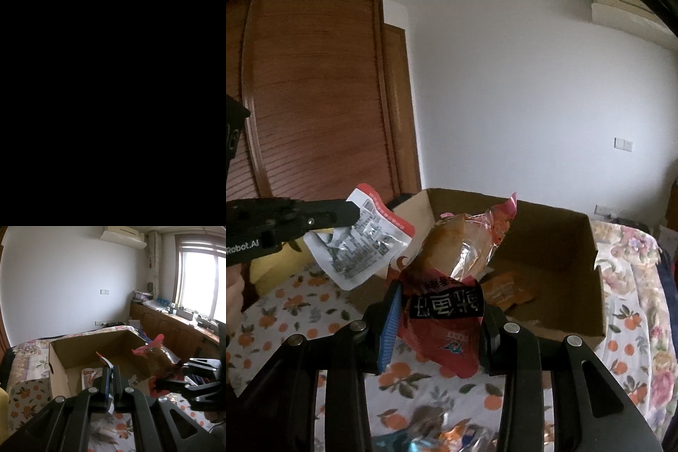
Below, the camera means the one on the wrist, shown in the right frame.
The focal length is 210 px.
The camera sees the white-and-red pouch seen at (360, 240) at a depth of 15.9 cm.
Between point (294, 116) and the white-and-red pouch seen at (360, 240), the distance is 77.7 cm.
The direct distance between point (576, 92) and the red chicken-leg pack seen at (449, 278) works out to 187.9 cm.
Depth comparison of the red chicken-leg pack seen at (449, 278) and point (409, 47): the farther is point (409, 47).
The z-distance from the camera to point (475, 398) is 18.5 cm.
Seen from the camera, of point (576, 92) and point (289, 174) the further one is point (576, 92).
